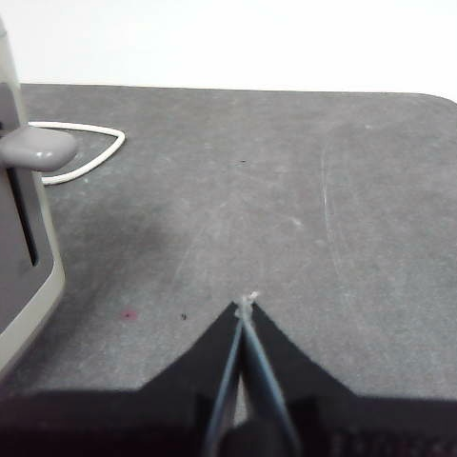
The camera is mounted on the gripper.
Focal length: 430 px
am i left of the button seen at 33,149 nope
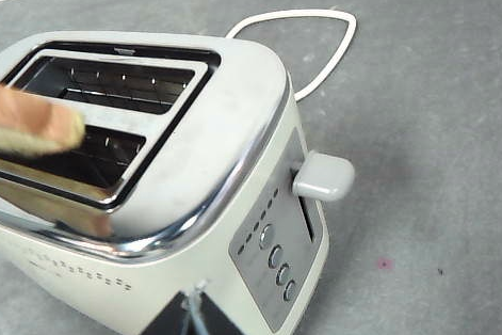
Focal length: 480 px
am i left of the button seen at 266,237 yep
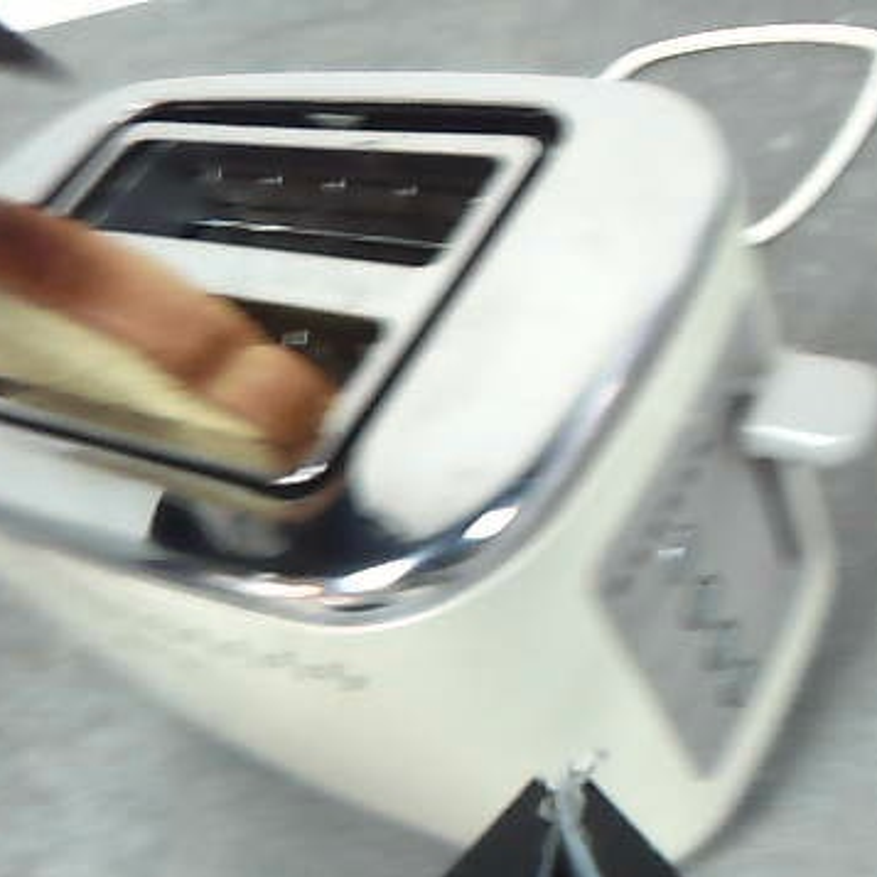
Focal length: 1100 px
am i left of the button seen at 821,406 yep
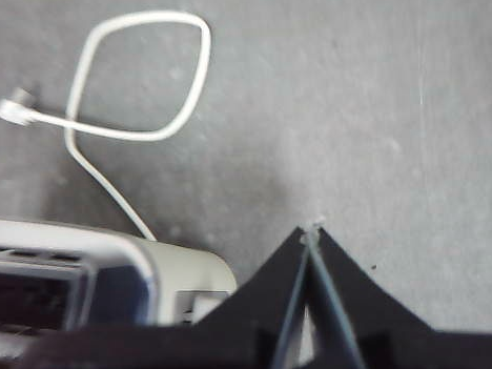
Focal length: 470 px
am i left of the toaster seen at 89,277 nope
